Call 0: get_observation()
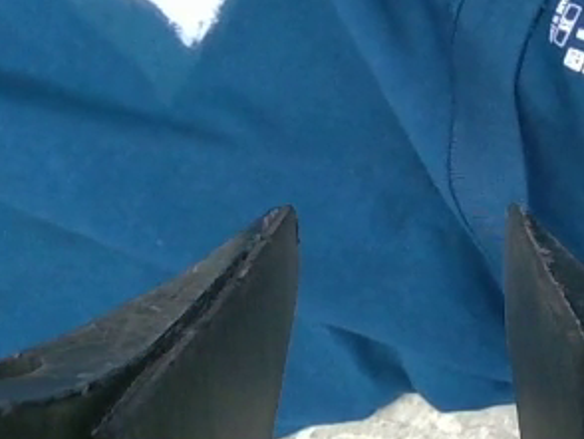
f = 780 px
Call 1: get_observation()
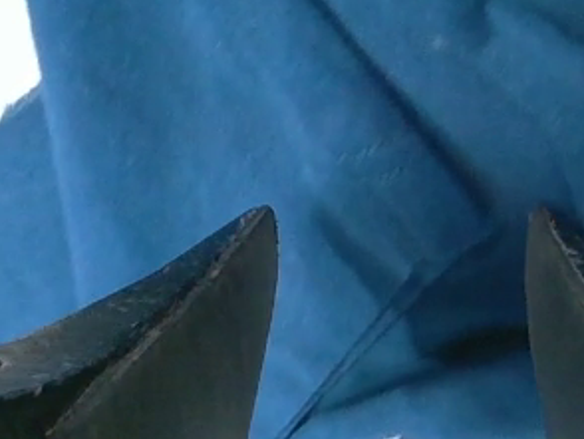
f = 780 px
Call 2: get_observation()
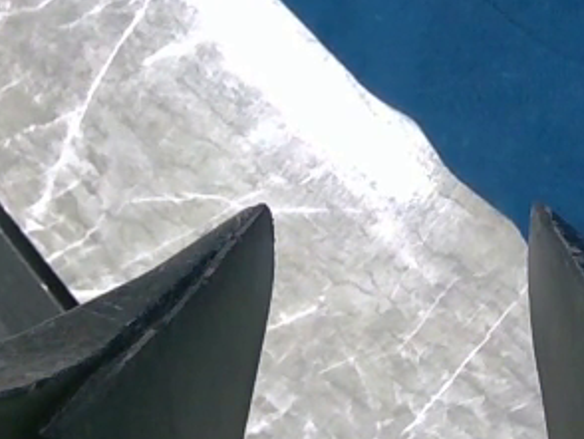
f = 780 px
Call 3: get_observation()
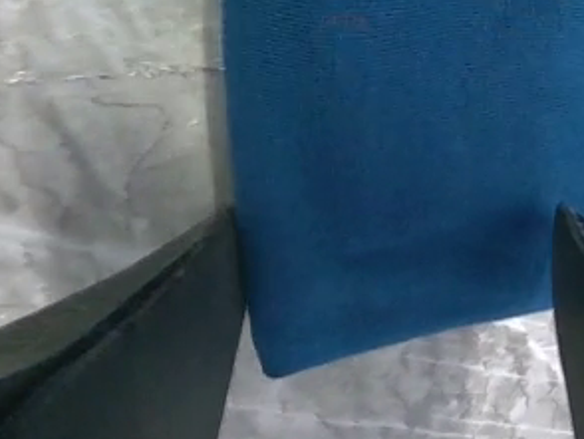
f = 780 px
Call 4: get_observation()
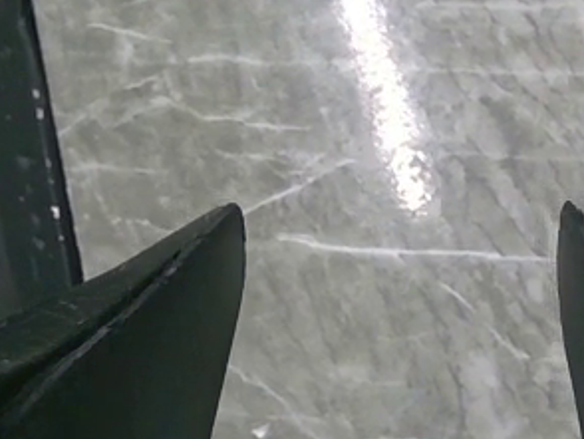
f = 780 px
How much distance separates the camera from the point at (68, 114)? ~0.411 m
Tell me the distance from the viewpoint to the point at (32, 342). ~0.090 m
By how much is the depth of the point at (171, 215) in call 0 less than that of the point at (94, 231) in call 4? 0.136 m
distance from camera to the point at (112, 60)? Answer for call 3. ~0.137 m
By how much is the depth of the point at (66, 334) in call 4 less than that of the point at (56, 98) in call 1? 0.071 m
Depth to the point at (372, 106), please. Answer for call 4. ~0.336 m
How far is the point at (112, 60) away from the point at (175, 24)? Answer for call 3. ~0.012 m
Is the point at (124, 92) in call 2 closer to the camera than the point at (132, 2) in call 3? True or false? false
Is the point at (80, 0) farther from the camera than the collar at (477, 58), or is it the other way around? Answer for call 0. the point at (80, 0)
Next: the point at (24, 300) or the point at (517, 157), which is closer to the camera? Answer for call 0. the point at (517, 157)
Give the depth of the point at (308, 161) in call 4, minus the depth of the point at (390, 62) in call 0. 0.138 m
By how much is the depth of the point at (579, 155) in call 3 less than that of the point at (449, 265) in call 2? 0.144 m
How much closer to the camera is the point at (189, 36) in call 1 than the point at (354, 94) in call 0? 0.088 m
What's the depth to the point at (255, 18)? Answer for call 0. ~0.241 m
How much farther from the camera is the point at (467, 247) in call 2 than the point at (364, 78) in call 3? 0.157 m
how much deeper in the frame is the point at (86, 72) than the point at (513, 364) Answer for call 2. ~0.083 m
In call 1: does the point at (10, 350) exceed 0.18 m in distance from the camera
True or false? false
